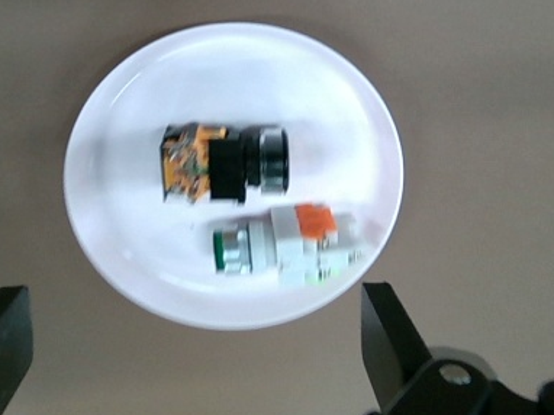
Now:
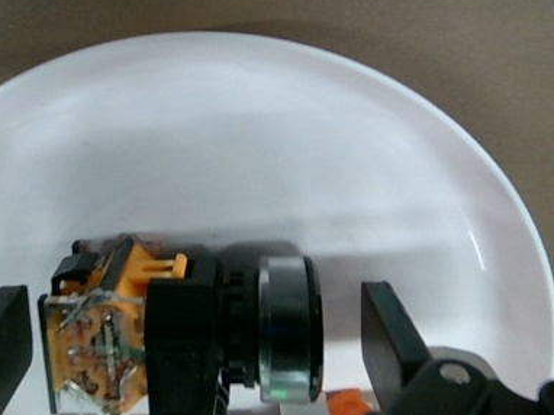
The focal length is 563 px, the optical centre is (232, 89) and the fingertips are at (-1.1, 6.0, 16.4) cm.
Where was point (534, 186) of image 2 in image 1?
[395, 95]
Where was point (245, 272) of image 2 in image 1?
[253, 136]
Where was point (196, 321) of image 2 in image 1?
[231, 154]
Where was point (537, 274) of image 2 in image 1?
[392, 137]
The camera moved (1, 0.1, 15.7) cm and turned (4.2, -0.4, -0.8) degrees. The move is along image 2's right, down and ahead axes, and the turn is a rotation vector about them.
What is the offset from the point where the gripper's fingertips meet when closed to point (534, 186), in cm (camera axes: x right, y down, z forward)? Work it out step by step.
In image 1: (395, 95)
Lens distortion: small
Without the rotation = (395, 95) rotated by (-4.2, 0.4, 0.8) degrees = (399, 139)
Parallax in x = 399 - 534 = -135 px
Pixels from centre = 399 - 232 = 167 px
Depth = (focal length × move right - pixels from centre × move ahead) / parallax = (563 × 1 - 167 × 15.7) / (-135) = (563 - 2621.9) / (-135) = -2058.9 / (-135) = 15.3 cm
Right of the camera = (x - centre x) × depth / focal length = (534 - 232) × 15.3 / 563 = 8.2 cm
Down from the camera = (y - centre y) × depth / focal length = (186 - 89) × 15.3 / 563 = 2.6 cm
From the fingertips = (right, down, depth) - fingertips = (8.2, 2.6, 15.3) - (-1.1, 6.0, 16.4) = (9.3, -3.4, -1.1) cm
Is that point where the fingertips would close? no
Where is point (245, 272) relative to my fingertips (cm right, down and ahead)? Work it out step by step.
In image 1: (253, 136)
Lens distortion: small
Without the rotation = (253, 136) rotated by (-4.2, 0.4, 0.8) degrees = (256, 178)
Parallax in y = 178 - 272 = -94 px
Pixels from centre = 178 - 89 = 89 px
Depth = (focal length × move down - pixels from centre × move ahead) / parallax = (563 × 0.1 - 89 × 15.7) / (-94) = (56.3 - 1397.3) / (-94) = -1341 / (-94) = 14.3 cm
Right of the camera = (x - centre x) × depth / focal length = (245 - 232) × 14.3 / 563 = 0.3 cm
Down from the camera = (y - centre y) × depth / focal length = (272 - 89) × 14.3 / 563 = 4.6 cm
From the fingertips = (right, down, depth) - fingertips = (0.3, 4.6, 14.3) - (-1.1, 6.0, 16.4) = (1.4, -1.4, -2.1) cm
Is that point where the fingertips would close? maybe
